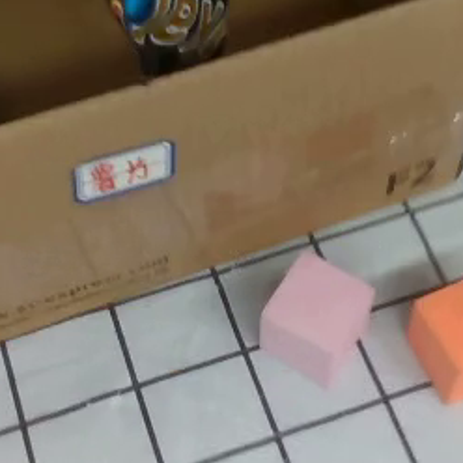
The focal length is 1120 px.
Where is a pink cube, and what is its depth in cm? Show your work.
Location: (316, 318)
Opposite edges: (287, 365), (345, 271)
Size in pixels = √((345 - 287)² + (365 - 271)²) = 110 px
True size ≈ 4.8 cm
Depth = focal length × true size / size in pixels = 1120 × 4.8 / 110 = 48.9 cm
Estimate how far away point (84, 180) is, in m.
0.405
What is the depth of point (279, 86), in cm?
40.6
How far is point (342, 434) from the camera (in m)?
0.474
